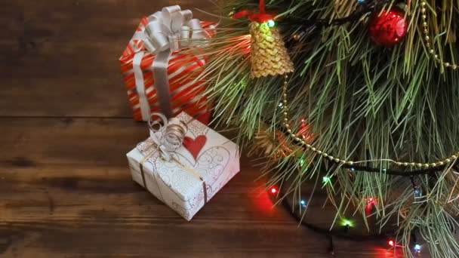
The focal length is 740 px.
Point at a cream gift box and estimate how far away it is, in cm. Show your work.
Position in the image: (186, 167)
Edge pixels: (134, 180), (238, 155)
Size in the image = sqrt((238 - 134)^2 + (180 - 155)^2) = 107 px
Real size ≈ 16.8 cm
Distance = focal length * real size / size in the image = 740 * 16.8 / 107 = 116.2 cm
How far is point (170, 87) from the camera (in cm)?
122.8
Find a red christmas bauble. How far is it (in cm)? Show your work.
Position in the image: (388, 27)
Edge pixels: (372, 39), (404, 16)
Size in the image = sqrt((404 - 372)^2 + (39 - 16)^2) = 39 px
Real size ≈ 4.6 cm
Distance = focal length * real size / size in the image = 740 * 4.6 / 39 = 87.3 cm
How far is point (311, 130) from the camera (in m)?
0.97
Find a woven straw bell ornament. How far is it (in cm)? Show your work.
Position in the image: (268, 51)
Edge pixels: (257, 22), (275, 75)
Size in the image = sqrt((275 - 257)^2 + (75 - 22)^2) = 56 px
Real size ≈ 6.9 cm
Distance = focal length * real size / size in the image = 740 * 6.9 / 56 = 91.2 cm
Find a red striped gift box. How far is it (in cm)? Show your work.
Position in the image: (177, 78)
Edge pixels: (119, 58), (207, 99)
Size in the image = sqrt((207 - 119)^2 + (99 - 58)^2) = 97 px
Real size ≈ 16.1 cm
Distance = focal length * real size / size in the image = 740 * 16.1 / 97 = 122.8 cm
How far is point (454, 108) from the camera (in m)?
0.92
